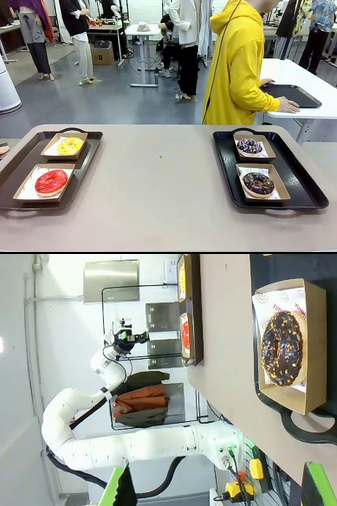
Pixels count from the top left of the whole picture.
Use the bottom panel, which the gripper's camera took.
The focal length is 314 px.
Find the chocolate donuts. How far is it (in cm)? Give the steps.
Position in the image: (280, 349)
Opposite edges: (282, 310), (282, 385)
Size in pixels = 385 - 310 = 75 px
Physical size: about 9.2 cm
Distance = focal length * physical size / size in pixels = 314 * 9.2 / 75 = 38.5 cm
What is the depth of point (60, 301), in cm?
417.0
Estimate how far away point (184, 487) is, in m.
4.406
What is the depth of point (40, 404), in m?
4.046
